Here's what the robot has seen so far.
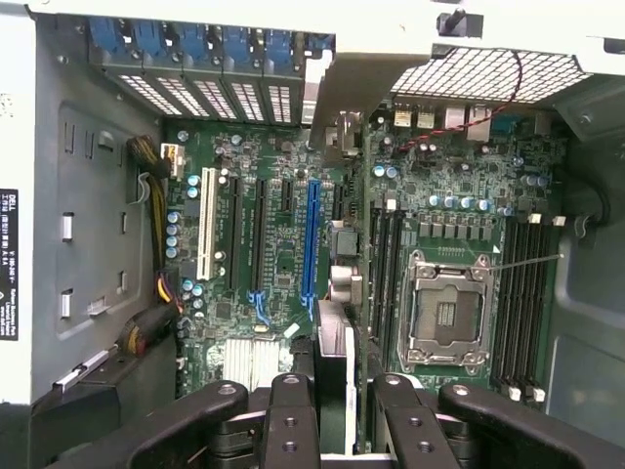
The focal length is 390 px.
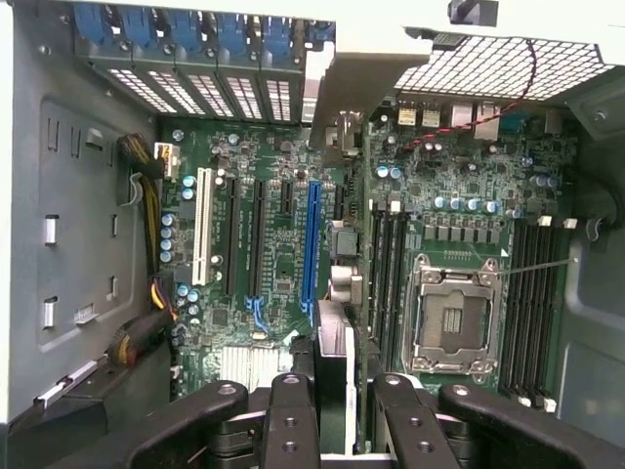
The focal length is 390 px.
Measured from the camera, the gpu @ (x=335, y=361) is 11.8 cm away.
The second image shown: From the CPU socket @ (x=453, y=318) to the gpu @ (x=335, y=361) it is 21.4 cm.
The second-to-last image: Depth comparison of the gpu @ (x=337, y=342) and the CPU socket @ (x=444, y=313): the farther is the CPU socket.
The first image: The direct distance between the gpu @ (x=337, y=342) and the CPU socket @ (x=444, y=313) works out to 21.9 cm.
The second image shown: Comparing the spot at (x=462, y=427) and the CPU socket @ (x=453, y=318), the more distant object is the CPU socket @ (x=453, y=318).
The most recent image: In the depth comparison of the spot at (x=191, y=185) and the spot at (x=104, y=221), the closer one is the spot at (x=104, y=221).
